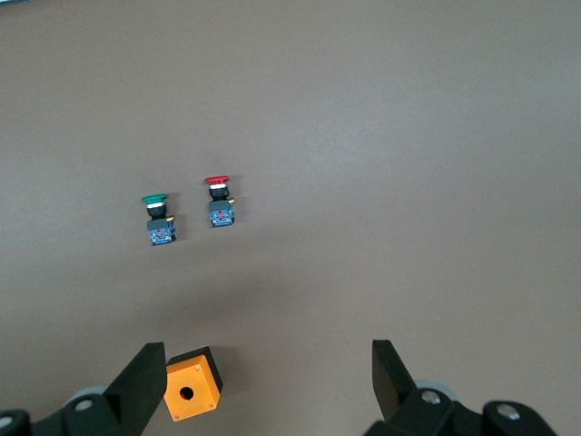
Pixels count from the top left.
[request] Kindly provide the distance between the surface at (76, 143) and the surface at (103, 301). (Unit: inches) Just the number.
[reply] 10.3
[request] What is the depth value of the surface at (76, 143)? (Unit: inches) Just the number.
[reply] 22.0
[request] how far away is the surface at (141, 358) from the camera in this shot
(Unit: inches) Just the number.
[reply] 5.3
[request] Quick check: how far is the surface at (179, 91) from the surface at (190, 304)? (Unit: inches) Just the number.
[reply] 13.7
